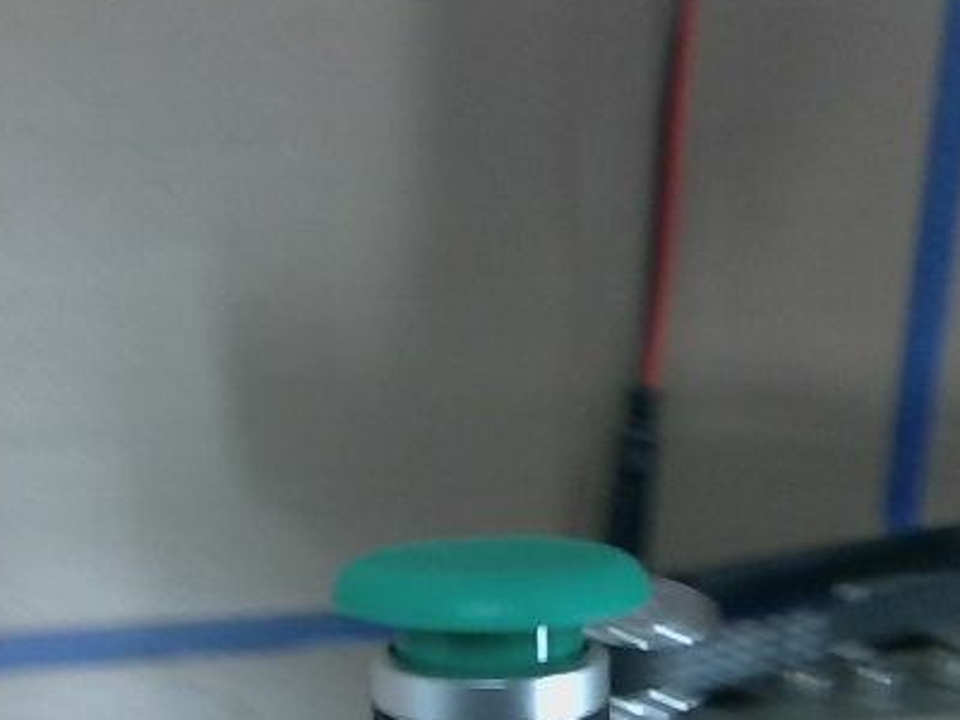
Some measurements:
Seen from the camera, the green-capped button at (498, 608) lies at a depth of 13.7 centimetres.
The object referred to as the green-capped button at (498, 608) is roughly 3.9 centimetres long.
